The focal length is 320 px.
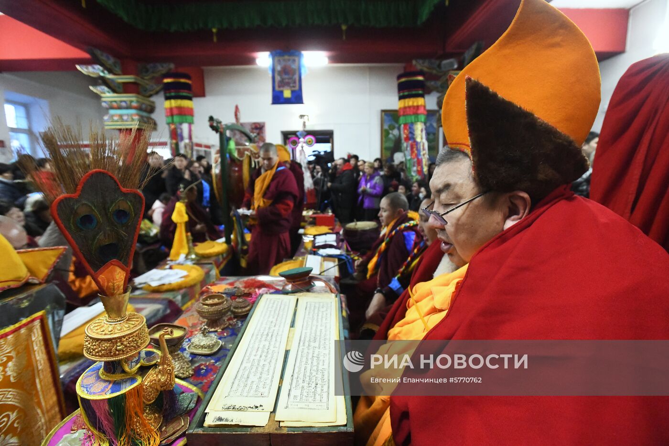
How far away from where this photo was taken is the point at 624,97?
1203mm

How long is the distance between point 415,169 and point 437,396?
6.34 m

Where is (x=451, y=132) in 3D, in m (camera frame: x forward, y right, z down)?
(0.88, 0.32, -0.25)

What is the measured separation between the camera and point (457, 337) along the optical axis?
67cm

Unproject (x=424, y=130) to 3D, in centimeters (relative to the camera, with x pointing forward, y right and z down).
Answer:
(641, 180, -185)

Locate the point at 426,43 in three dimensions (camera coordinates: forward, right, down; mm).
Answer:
(5391, 1550, -3028)

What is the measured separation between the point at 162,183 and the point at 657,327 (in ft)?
17.5

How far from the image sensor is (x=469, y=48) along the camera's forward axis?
4.86 metres

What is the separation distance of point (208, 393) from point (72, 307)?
5.27 ft

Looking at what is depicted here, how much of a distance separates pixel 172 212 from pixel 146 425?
2.77m

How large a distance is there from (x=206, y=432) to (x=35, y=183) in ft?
2.12

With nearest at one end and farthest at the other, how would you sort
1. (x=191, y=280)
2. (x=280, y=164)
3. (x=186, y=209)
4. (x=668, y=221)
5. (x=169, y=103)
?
(x=668, y=221), (x=191, y=280), (x=186, y=209), (x=280, y=164), (x=169, y=103)

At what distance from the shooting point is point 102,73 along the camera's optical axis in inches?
215

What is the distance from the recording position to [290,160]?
16.7 feet

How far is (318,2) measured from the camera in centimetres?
482

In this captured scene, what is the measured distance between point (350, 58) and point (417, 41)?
1309 mm

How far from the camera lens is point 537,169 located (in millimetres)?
718

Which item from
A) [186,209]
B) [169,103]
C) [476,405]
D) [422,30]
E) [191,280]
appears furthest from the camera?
[169,103]

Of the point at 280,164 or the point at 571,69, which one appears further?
the point at 280,164

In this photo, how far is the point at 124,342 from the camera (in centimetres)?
71

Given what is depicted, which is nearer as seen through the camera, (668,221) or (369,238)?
(668,221)

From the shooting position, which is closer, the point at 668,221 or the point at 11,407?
the point at 11,407

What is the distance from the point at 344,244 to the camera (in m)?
3.49
